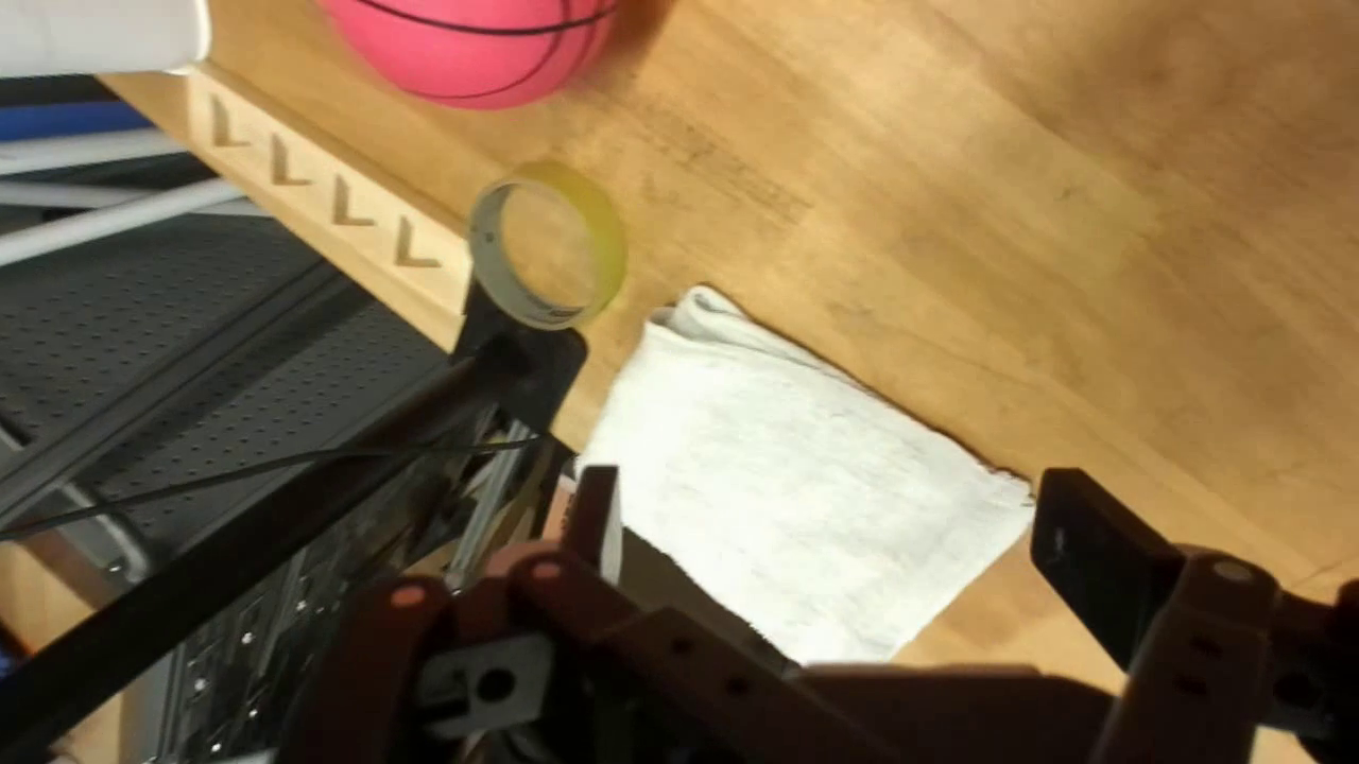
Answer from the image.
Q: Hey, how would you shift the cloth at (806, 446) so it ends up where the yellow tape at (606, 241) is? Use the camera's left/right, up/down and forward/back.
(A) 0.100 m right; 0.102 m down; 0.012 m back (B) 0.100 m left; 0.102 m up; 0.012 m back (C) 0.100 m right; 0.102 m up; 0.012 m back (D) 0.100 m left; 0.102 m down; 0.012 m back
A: B
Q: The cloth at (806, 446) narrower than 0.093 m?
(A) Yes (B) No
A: B
